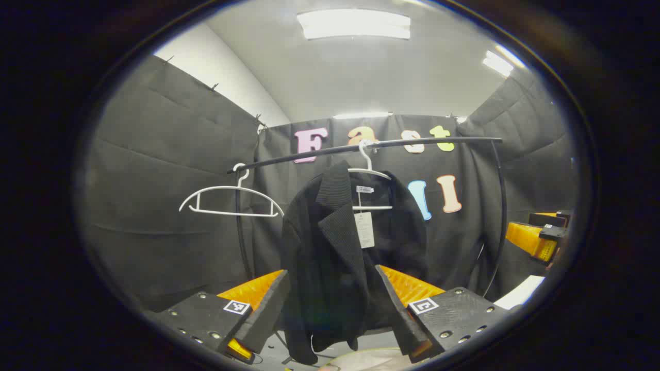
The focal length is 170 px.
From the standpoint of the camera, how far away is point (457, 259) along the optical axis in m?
0.677

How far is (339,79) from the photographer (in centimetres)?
201.5

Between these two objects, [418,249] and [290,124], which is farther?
[290,124]

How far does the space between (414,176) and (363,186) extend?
0.761m

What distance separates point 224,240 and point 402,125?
1.572 metres

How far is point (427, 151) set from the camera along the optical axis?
0.998 metres

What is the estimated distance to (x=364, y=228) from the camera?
1.219ft

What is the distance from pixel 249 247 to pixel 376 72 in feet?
9.195

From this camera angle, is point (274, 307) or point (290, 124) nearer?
point (274, 307)

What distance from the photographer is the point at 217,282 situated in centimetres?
62.8

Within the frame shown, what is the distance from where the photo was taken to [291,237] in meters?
0.264

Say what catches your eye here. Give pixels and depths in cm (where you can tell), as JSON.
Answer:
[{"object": "rail", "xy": [361, 148], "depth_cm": 39.8}, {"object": "laundry hamper", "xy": [361, 357]}, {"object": "white hanger", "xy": [368, 170]}, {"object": "empty hanger", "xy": [230, 201]}, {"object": "black jacket", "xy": [335, 247], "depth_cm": 23.0}]

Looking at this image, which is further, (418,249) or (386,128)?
(386,128)

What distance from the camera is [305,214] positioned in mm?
289

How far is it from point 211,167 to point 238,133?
0.452 meters

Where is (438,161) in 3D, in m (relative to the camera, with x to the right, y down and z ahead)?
(0.747, -0.206, 0.946)

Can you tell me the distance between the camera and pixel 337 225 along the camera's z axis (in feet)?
0.821

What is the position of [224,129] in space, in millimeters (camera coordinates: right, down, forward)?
(-750, -475, 932)
